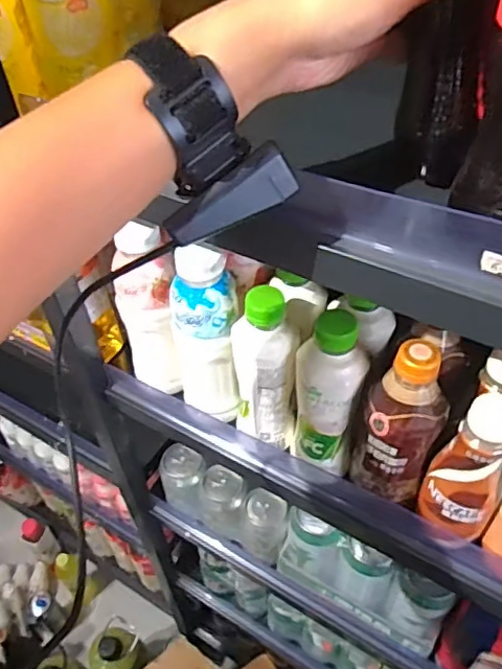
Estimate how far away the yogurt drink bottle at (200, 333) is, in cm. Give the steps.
Endpoints: (204, 246), (204, 412)
True size ≈ 15.3 cm
Apparent size = 412 - 246 = 166 px
Focal length ≈ 590 px
Depth = focal length × true size / apparent size = 590 × 15.3 / 166 = 54.4 cm
